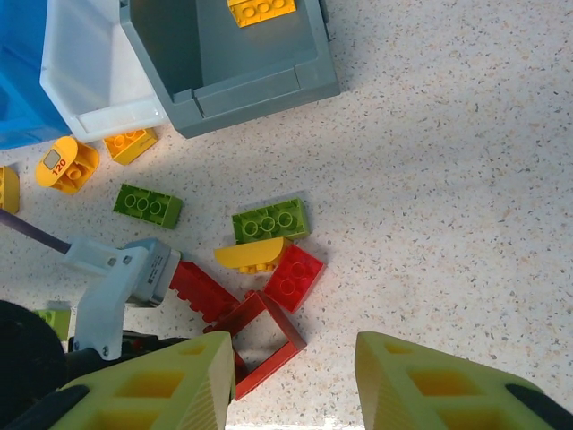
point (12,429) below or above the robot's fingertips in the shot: Below
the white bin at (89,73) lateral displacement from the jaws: Left 226 mm
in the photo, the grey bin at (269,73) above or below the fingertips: Above
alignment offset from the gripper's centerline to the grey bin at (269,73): Left 18 mm / up 52 mm
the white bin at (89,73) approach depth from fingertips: 352 mm
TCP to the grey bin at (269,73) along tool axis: 246 mm
